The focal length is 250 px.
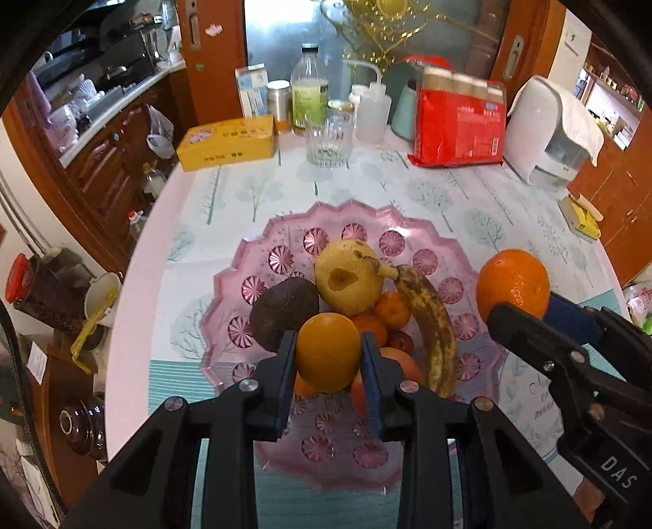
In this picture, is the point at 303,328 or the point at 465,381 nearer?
the point at 303,328

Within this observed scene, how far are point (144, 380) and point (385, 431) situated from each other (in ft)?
0.931

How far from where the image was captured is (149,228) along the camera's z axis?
328 millimetres

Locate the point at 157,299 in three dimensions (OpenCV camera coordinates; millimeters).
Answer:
(-214, 30, 270)

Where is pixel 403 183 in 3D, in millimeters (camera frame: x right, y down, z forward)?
(137, -161, 399)

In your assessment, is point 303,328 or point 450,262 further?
point 450,262

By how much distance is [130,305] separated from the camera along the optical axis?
262mm

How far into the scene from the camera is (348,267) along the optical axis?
0.736 feet

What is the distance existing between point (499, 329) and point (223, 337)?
20.0 centimetres

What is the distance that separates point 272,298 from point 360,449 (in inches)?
5.80

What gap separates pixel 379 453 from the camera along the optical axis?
0.164 meters

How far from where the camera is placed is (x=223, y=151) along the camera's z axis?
1.261ft

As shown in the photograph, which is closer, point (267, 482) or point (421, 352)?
point (267, 482)

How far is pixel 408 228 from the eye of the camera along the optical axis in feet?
0.871

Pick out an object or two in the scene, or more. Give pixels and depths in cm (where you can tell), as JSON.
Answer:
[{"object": "avocado", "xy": [284, 313], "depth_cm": 19.4}, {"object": "red package", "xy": [459, 122], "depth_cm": 35.5}, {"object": "spotted banana", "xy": [432, 322], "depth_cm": 21.8}, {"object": "small orange", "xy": [327, 352], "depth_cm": 10.2}, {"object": "pink glass plate", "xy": [424, 260]}, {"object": "yellow pear", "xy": [348, 276], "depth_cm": 22.7}]

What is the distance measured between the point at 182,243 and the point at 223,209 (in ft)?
0.266

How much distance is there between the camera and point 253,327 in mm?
192

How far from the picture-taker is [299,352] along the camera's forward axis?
10.5 centimetres
